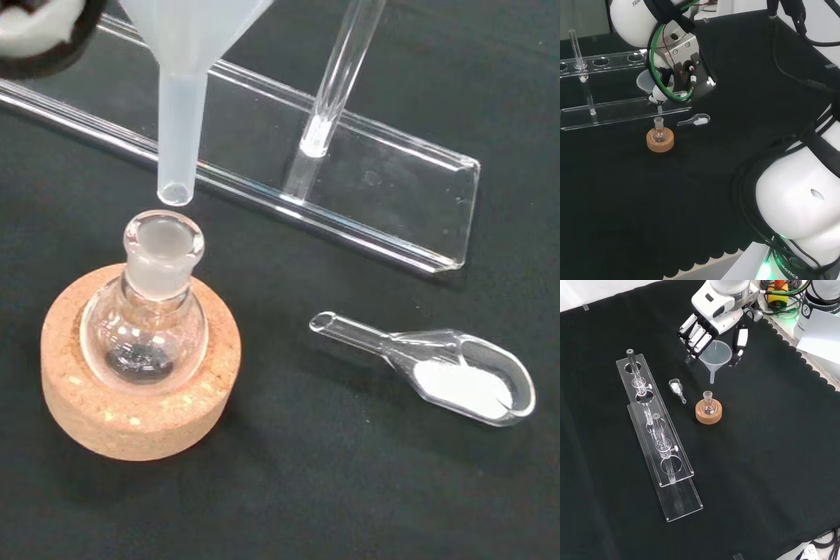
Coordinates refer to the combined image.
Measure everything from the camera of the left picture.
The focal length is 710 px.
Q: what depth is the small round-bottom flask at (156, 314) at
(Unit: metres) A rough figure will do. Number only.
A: 0.25
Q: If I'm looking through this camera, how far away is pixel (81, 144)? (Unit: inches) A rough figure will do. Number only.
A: 15
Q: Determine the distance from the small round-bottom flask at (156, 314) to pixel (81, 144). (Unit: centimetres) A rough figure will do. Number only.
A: 16
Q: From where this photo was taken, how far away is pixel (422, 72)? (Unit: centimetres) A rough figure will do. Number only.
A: 50
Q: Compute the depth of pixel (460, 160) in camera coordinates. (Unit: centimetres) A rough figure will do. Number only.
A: 44
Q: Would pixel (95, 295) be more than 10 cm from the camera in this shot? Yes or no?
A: yes
